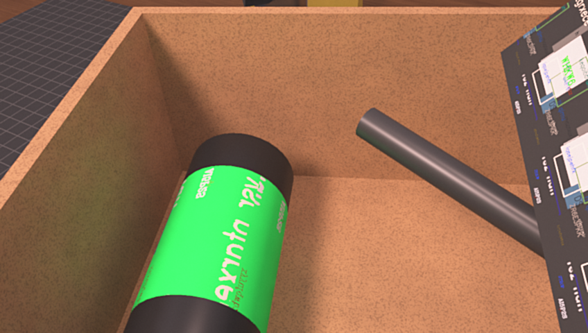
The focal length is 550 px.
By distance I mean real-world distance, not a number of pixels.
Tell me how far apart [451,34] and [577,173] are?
19.8 centimetres

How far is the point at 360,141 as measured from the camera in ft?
1.601

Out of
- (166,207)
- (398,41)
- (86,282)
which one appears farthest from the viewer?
(166,207)

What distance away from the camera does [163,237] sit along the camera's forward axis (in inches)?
14.77

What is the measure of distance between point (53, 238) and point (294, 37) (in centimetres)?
22.9

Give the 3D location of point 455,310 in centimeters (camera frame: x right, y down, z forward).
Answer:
(11.9, 10.7, 40.4)

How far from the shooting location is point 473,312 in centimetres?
40.2

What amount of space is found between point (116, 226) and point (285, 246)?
13.8cm

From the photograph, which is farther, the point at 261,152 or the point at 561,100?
the point at 261,152

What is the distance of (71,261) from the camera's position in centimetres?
33.9

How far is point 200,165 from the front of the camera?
0.418 m

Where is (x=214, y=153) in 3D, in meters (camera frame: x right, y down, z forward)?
(-0.061, -0.010, 0.422)

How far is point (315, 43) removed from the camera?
0.429m

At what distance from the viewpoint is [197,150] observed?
445mm

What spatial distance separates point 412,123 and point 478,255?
0.122 m

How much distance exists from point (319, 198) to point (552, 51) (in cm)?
26.2

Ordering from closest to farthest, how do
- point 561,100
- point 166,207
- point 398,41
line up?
1. point 561,100
2. point 398,41
3. point 166,207

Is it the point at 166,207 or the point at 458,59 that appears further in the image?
the point at 166,207

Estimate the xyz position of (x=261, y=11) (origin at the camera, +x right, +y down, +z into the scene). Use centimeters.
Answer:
(-2.5, -11.9, 42.0)

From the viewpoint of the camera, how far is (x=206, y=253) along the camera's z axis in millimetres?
345

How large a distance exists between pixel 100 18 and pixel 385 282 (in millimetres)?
618

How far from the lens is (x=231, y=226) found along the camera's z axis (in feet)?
1.197

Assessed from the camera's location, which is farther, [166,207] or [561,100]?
[166,207]
